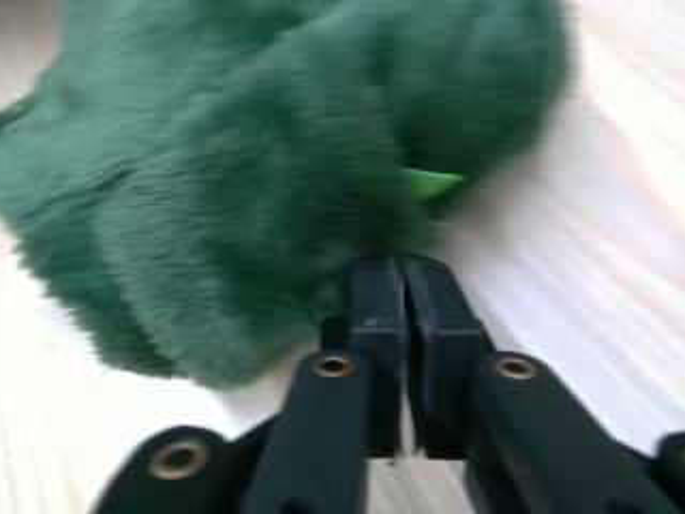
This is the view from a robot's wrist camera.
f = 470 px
The plush toy at <264, 161> appears at a camera distance of 10 cm.
From the viewpoint of this photo, point <643, 418> is 11 cm away.
Seen from the camera, point <424, 279> lies at a depth of 9 cm.
Of point <553, 401> and point <35, 480>, the one with the larger depth is point <35, 480>.
From the lens, point <536, 69> is about 11 cm away.
